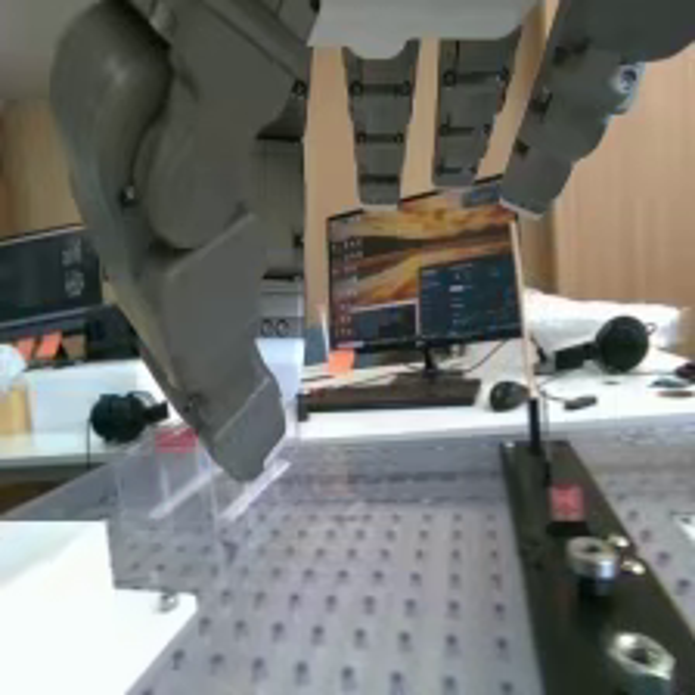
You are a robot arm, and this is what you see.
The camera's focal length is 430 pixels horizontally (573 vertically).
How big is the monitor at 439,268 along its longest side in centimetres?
51.0
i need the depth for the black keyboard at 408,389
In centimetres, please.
107.3
